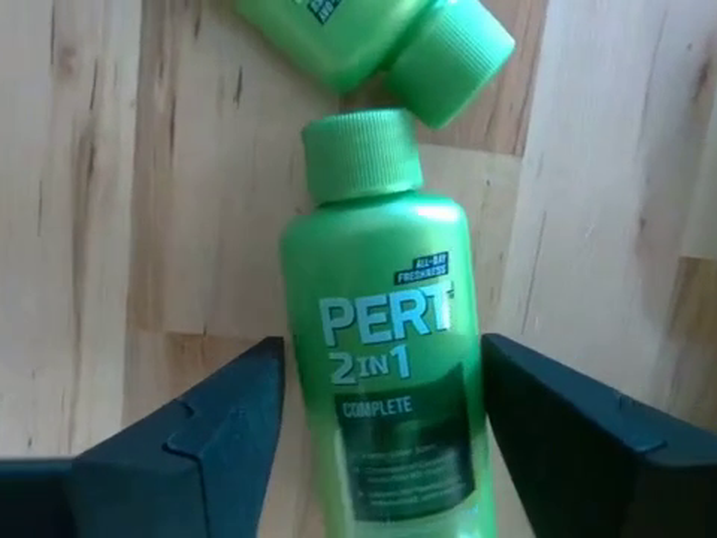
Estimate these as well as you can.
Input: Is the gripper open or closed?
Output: The gripper is open, with its jaws apart.
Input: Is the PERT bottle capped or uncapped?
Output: The PERT bottle is capped.
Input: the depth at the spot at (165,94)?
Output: 4.0 in
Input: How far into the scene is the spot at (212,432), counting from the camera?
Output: 2.5 in
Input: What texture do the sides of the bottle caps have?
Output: Fine vertical ridges
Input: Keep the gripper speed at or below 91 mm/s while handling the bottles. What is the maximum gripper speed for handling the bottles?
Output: The maximum gripper speed is 91 mm/s.
